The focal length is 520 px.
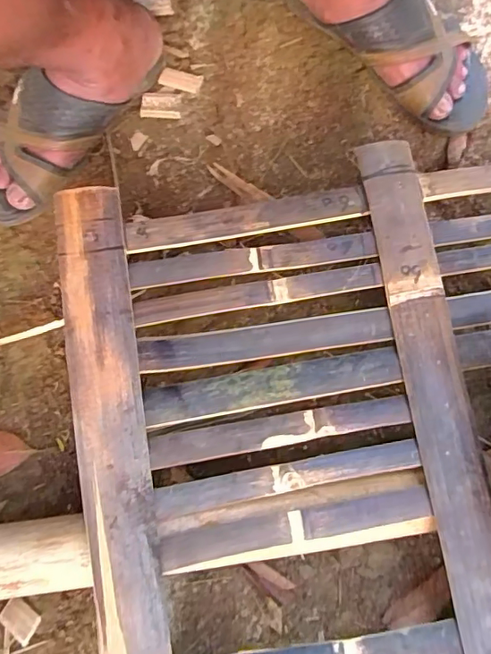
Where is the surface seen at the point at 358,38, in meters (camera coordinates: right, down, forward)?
(0.117, -0.296, 0.534)

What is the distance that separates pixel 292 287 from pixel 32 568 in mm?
311

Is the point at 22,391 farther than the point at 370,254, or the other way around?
the point at 22,391

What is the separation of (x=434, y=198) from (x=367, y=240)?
7.8cm

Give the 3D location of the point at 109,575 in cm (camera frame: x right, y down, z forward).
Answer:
(-10.3, 18.9, 39.6)

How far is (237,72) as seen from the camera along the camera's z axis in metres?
0.593

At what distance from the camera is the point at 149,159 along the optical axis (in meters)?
0.578

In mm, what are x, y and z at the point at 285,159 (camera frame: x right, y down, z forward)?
(45, -182, 567)

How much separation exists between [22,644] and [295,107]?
590 mm

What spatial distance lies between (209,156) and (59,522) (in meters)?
0.393

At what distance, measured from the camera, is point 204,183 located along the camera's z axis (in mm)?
570

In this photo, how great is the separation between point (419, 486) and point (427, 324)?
0.137 meters

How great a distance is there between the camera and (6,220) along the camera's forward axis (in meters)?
0.540

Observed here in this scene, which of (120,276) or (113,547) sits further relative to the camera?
(120,276)

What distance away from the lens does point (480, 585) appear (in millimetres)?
400

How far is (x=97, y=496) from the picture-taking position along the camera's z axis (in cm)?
40.6

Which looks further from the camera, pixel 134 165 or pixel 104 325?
pixel 134 165

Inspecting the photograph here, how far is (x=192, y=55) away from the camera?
0.597 m

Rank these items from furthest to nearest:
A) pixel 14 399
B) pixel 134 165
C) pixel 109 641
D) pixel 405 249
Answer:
pixel 134 165, pixel 14 399, pixel 405 249, pixel 109 641

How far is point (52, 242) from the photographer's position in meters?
0.559

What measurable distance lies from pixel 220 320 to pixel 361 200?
0.181 metres

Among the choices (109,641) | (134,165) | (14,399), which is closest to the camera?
(109,641)

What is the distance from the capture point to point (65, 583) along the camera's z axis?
0.415 metres
